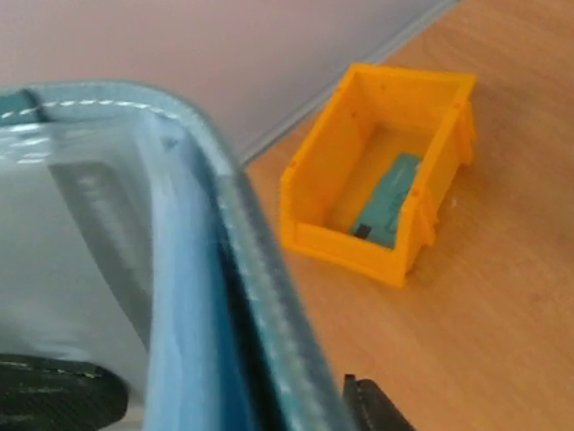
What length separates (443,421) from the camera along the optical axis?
367 mm

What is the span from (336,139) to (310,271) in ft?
0.403

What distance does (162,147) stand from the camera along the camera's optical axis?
7.6 cm

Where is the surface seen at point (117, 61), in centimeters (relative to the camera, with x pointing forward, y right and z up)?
(51.1, -16.6, 15.1)

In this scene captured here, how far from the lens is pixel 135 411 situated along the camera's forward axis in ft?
0.381

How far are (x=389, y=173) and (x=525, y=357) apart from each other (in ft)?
0.672

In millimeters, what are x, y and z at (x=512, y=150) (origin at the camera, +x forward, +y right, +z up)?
(468, 203, 58)

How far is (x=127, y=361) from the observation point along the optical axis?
0.107 m

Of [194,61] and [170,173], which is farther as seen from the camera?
[194,61]

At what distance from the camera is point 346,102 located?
484mm

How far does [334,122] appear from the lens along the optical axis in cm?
47.5

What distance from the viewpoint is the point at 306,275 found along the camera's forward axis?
0.475m

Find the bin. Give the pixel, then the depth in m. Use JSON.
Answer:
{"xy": [347, 247], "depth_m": 0.424}

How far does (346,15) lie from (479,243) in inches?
13.08

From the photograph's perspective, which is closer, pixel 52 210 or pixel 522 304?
pixel 52 210

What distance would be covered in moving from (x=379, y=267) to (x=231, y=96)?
29.4cm

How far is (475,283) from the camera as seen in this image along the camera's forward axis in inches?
16.27

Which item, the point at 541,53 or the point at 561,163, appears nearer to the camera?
the point at 561,163
